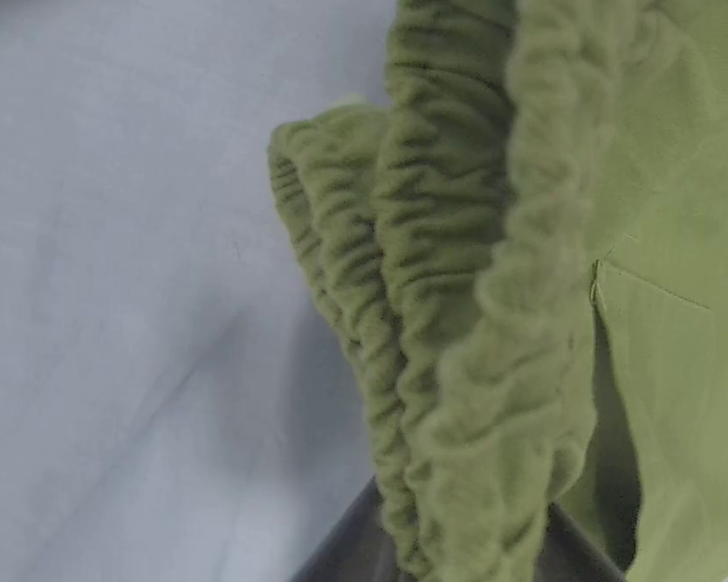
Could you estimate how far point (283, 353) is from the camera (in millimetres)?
122

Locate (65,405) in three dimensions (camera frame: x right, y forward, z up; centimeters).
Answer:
(-7.4, 10.3, -2.9)

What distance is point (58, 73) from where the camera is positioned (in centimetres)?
8.8

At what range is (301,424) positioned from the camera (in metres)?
0.127

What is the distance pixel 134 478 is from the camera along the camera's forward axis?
113 millimetres

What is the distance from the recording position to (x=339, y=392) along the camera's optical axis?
0.427 feet

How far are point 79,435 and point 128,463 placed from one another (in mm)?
14

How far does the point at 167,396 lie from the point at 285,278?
1.67 inches

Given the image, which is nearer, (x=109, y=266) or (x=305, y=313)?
(x=109, y=266)

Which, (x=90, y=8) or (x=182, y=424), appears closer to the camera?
(x=90, y=8)

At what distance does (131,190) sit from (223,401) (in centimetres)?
5.7

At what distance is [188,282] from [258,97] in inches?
1.88

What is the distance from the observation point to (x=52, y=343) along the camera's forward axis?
0.100 meters

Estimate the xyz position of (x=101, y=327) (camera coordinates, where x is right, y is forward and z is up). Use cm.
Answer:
(-6.3, 10.4, -1.0)

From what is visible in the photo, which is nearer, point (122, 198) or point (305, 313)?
point (122, 198)

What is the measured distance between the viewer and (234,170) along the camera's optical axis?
10.8cm

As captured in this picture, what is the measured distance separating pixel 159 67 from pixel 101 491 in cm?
10.6

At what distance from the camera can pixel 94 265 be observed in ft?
0.329

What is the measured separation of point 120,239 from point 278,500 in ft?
0.272

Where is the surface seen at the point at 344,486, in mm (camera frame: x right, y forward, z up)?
(-7, 137, -60)

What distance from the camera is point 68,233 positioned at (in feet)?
0.318
